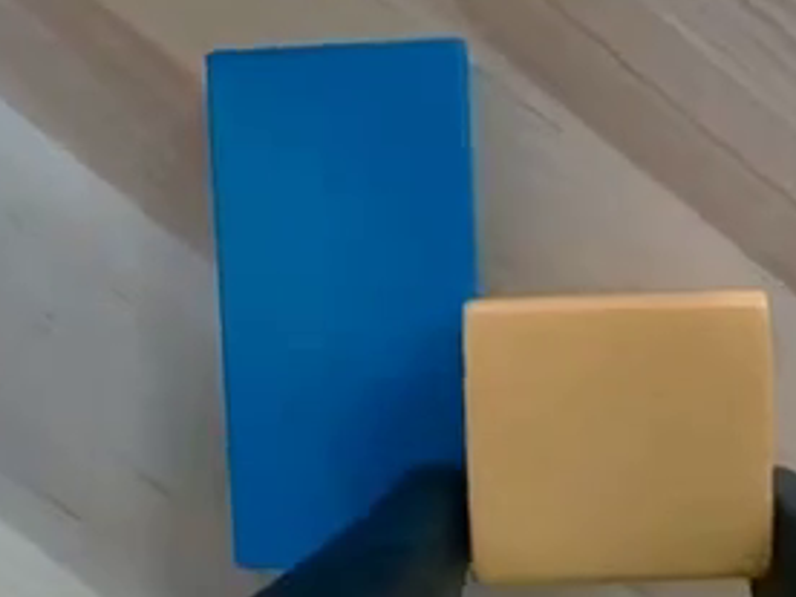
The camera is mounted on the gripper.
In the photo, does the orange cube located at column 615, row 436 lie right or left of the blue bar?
right
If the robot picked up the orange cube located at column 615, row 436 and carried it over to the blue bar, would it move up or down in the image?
up
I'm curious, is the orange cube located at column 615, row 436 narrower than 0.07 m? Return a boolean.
true
